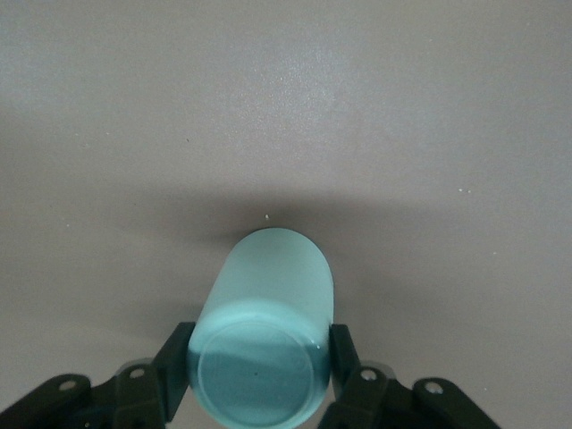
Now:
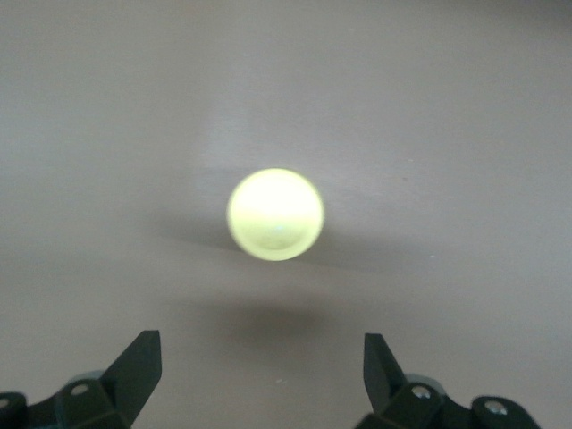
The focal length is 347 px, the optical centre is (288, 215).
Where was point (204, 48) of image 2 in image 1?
out of view
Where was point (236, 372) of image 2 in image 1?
[397, 177]
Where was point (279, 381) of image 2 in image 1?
[462, 190]
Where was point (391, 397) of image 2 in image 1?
on the gripper
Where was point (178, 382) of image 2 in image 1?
[308, 195]
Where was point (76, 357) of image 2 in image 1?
[154, 159]
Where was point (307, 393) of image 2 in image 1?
[505, 208]
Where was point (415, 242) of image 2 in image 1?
out of view
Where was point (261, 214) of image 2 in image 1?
out of view
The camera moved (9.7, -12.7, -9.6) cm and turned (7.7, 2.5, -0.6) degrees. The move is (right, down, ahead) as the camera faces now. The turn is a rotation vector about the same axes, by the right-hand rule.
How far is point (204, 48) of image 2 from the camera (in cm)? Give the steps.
Match in image 1: out of view, so can't triangulate
Depth: about 28.5 cm
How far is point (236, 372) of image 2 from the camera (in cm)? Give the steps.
Match in image 1: (397, 177)
Lens distortion: small
Without the rotation = (397, 177) rotated by (-7.7, -2.5, 0.6) degrees = (380, 225)
Parallax in y = 225 - 372 = -147 px
Pixels from centre = 225 - 215 = 10 px
Depth = (focal length * move down - pixels from centre * move ahead) / parallax = (347 * (-12.7) - 10 * (-9.6)) / (-147) = (-4406.9 - (-96)) / (-147) = -4310.9 / (-147) = 29.3 cm
